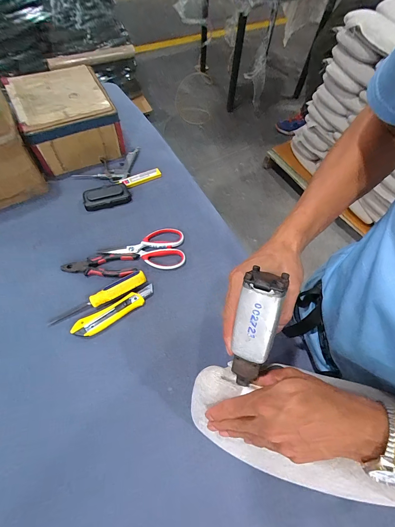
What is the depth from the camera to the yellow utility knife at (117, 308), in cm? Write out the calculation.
Edge pixels: (71, 334), (153, 292)
Actual span across the line of sight ~ 17.9 cm
Span in the image = sqrt((153 - 71)**2 + (334 - 292)**2) = 92 px
Focal length ~ 260 px
Depth = focal length * actual span / span in the image = 260 * 17.9 / 92 = 50.6 cm
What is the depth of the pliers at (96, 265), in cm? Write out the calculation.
Edge pixels: (60, 268), (136, 268)
Actual span across the line of sight ~ 16.1 cm
Span in the image = 136 - 60 = 76 px
Depth = focal length * actual span / span in the image = 260 * 16.1 / 76 = 55.1 cm
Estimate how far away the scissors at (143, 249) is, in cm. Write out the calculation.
Edge pixels: (99, 252), (181, 245)
Actual span across the line of sight ~ 18.1 cm
Span in the image = sqrt((181 - 99)**2 + (252 - 245)**2) = 82 px
Depth = focal length * actual span / span in the image = 260 * 18.1 / 82 = 57.4 cm
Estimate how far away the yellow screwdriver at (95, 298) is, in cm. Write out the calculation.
Edge pixels: (50, 325), (144, 273)
Actual span across the line of sight ~ 21.0 cm
Span in the image = sqrt((144 - 50)**2 + (325 - 273)**2) = 107 px
Depth = focal length * actual span / span in the image = 260 * 21.0 / 107 = 51.0 cm
